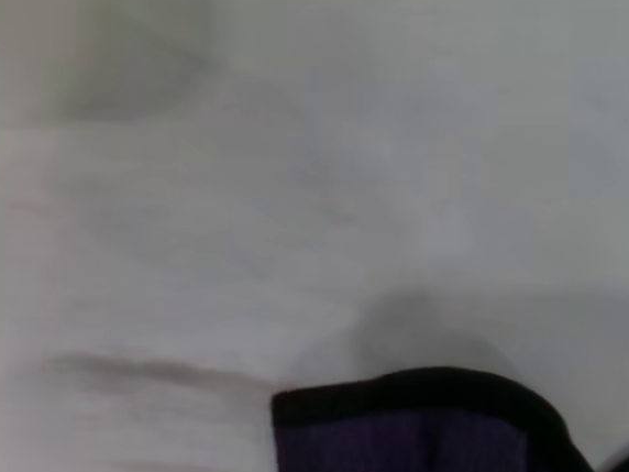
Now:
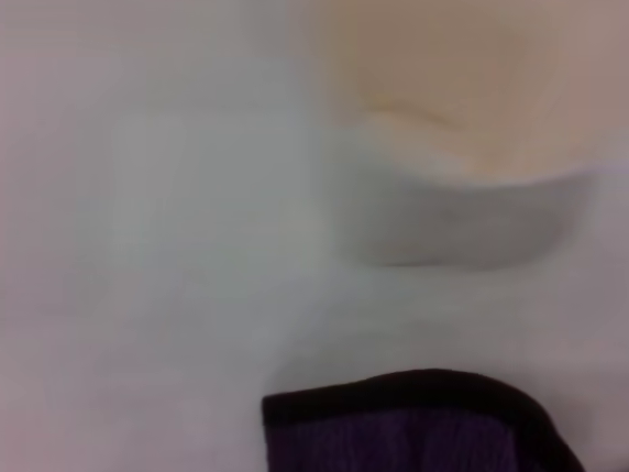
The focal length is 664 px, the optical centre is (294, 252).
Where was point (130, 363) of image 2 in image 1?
out of view
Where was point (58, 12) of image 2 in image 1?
out of view
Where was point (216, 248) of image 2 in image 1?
out of view
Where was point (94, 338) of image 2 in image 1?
out of view
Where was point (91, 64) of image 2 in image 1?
out of view
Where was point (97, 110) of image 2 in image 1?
out of view
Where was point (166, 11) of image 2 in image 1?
out of view
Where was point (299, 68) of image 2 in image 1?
out of view
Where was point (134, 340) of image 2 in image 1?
out of view
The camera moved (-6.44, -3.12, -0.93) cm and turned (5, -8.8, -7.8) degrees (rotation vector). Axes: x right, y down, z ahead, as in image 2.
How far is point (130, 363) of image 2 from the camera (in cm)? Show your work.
Match in image 1: out of view, so can't triangulate
Depth ≈ 22.9 cm
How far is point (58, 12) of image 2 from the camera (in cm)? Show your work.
Match in image 1: out of view, so can't triangulate
Depth ≈ 20.4 cm
